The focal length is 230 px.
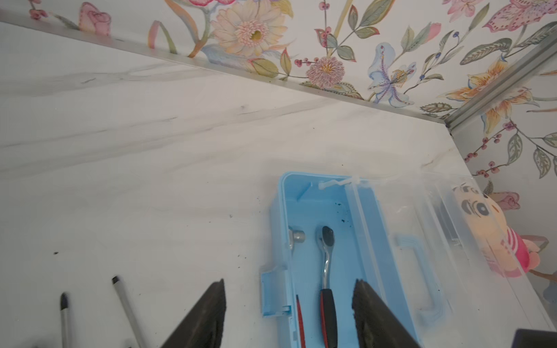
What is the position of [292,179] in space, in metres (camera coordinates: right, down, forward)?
(0.021, 0.007, 0.322)

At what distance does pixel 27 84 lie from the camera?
1.099ft

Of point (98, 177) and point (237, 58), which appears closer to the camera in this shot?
point (98, 177)

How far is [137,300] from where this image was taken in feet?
0.865

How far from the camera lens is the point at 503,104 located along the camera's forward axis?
579mm

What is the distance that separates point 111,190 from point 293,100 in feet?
1.154

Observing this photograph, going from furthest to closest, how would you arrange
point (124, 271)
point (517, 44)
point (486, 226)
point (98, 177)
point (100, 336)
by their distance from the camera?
point (517, 44)
point (486, 226)
point (98, 177)
point (124, 271)
point (100, 336)

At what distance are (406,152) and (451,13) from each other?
0.895ft

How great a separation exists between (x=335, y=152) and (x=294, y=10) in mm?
261

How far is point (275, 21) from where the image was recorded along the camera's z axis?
0.428m

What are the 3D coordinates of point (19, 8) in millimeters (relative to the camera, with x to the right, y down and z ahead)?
(-429, -258, 394)

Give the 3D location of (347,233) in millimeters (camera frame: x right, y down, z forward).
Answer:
(116, 91, 378)

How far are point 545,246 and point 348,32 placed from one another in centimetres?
62.6

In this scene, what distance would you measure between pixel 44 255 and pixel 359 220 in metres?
0.393

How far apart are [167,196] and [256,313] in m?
0.184

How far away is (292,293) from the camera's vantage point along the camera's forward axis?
0.796 ft

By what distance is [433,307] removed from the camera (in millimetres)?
365

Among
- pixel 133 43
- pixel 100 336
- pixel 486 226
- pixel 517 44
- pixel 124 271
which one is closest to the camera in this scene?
pixel 100 336

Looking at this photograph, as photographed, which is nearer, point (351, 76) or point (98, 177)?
point (98, 177)

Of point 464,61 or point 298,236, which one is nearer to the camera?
point 298,236

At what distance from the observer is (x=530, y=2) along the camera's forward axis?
0.418 meters

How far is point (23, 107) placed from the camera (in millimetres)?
319

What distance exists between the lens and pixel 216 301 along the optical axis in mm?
86
